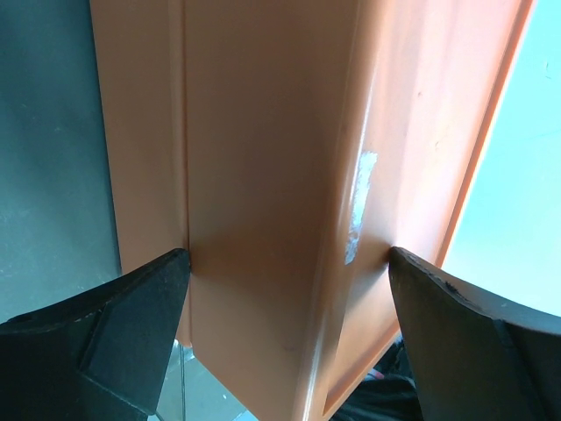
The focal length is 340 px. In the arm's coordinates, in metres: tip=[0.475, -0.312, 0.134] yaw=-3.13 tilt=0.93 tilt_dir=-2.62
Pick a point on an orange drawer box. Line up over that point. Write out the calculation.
Orange drawer box: pixel (263, 175)
Spot straight below the gripper: (287, 255)
Gap right in the picture ≈ -0.022 m
Gap up in the picture ≈ 0.046 m
Picture right, in the arm's axes = (cos(yaw), sin(yaw)) = (cos(-3.13), sin(-3.13)) = (-1.000, -0.012)
Picture up, in the arm's axes = (-sin(yaw), cos(yaw)) = (0.012, -1.000)
Move = gap right · picture right + gap up · picture up = -0.022 · (-1.000, -0.012) + 0.046 · (0.012, -1.000) = (0.023, -0.046) m
Target = tip + move = (0.475, -0.312) + (0.023, -0.046) = (0.498, -0.358) m
Distance to move = √(0.023² + (-0.046)²) = 0.051 m
Lined up before moving (within 0.02 m)? 0.051 ≥ 0.02, so no
